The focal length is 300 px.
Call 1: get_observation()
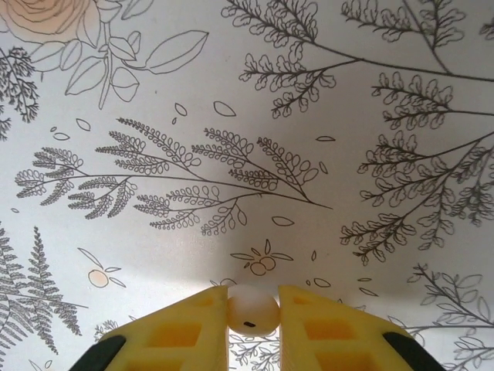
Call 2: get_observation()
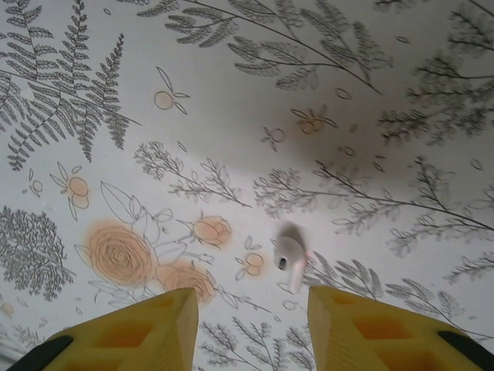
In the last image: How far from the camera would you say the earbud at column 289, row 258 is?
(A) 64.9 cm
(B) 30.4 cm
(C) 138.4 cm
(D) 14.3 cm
(D) 14.3 cm
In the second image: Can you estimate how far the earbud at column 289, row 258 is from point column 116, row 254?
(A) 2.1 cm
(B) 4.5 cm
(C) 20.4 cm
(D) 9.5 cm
(D) 9.5 cm
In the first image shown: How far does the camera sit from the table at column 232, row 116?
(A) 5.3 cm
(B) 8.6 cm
(B) 8.6 cm
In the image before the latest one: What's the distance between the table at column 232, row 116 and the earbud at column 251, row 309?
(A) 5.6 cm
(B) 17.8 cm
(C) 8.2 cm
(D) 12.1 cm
(A) 5.6 cm
